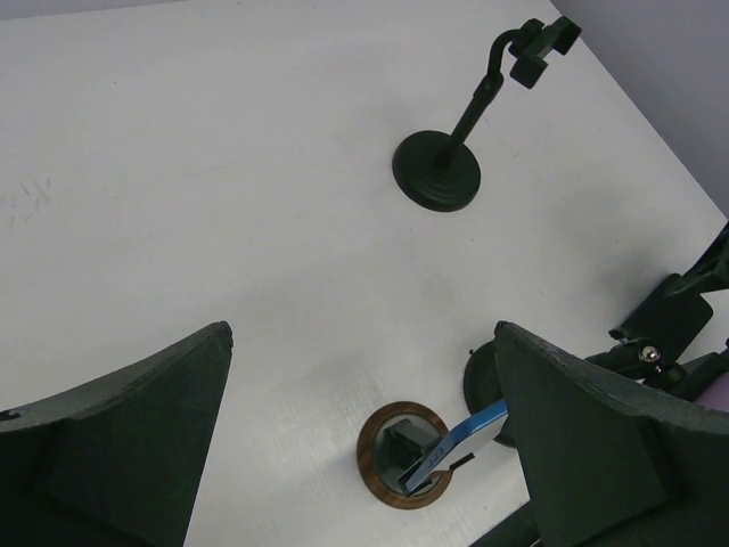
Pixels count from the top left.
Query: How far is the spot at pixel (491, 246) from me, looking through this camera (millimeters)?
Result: Around 531 millimeters.
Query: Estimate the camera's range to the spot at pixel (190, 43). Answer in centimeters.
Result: Depth: 54.0 centimeters.
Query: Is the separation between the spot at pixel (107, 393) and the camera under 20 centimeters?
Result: Yes.
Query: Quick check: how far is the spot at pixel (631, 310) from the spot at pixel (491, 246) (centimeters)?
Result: ~19.5 centimeters
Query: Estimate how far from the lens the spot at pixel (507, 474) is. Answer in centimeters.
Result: That's 42.9 centimeters.
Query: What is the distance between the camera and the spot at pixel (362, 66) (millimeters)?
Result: Around 596 millimeters.
